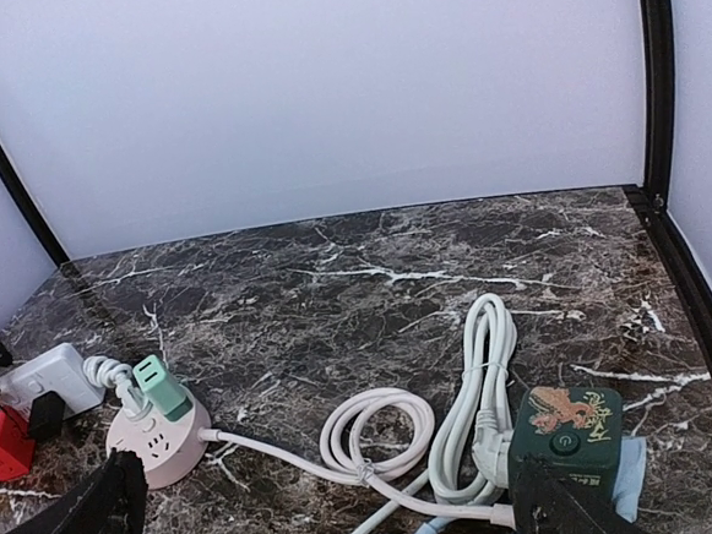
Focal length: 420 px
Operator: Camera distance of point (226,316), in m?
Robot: 0.467 meters, roughly.
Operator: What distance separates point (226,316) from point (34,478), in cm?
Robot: Looks like 30.1 centimeters.
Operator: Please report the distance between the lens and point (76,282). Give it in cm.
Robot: The camera is 70.3 centimeters from point (76,282).
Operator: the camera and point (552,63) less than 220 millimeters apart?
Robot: No
